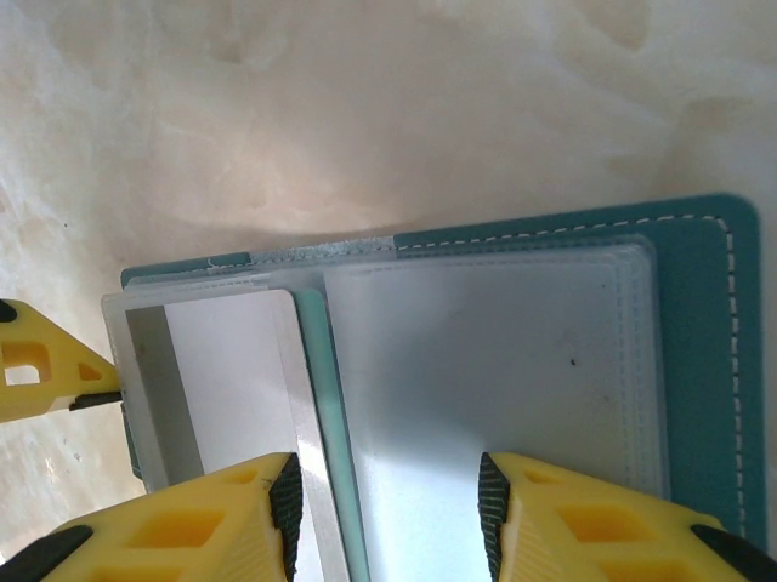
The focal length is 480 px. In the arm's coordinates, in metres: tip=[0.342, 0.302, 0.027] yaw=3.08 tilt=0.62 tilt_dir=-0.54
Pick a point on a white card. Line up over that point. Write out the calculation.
White card: at (230, 376)
Going straight down, the gripper lands at: (411, 459)
Offset right in the picture ≈ -0.043 m
Offset up in the picture ≈ 0.013 m
Picture right, in the arm's axes = (cos(yaw), sin(yaw)) = (cos(3.08), sin(3.08)) = (-0.998, 0.062)
Picture up, in the arm's axes = (-sin(yaw), cos(yaw)) = (-0.062, -0.998)
Move = offset right × picture right + offset up × picture up = -0.043 × (-0.998, 0.062) + 0.013 × (-0.062, -0.998) = (0.042, -0.016) m
Target = tip + move = (0.342, 0.302) + (0.042, -0.016) = (0.384, 0.286) m
Length of the move = √(0.042² + (-0.016)²) = 0.045 m
Lined up already (within 0.02 m)? 0.045 ≥ 0.02, so no
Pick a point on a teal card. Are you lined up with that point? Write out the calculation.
Teal card: at (318, 363)
Going straight down, the gripper lands at: (411, 459)
Offset right in the picture ≈ -0.022 m
Offset up in the picture ≈ 0.018 m
Picture right, in the arm's axes = (cos(yaw), sin(yaw)) = (cos(3.08), sin(3.08)) = (-0.998, 0.062)
Picture up, in the arm's axes = (-sin(yaw), cos(yaw)) = (-0.062, -0.998)
Move = offset right × picture right + offset up × picture up = -0.022 × (-0.998, 0.062) + 0.018 × (-0.062, -0.998) = (0.021, -0.019) m
Target = tip + move = (0.342, 0.302) + (0.021, -0.019) = (0.363, 0.283) m
Length of the move = √(0.021² + (-0.019)²) = 0.028 m
Lined up (within 0.02 m)? 0.028 ≥ 0.02, so no
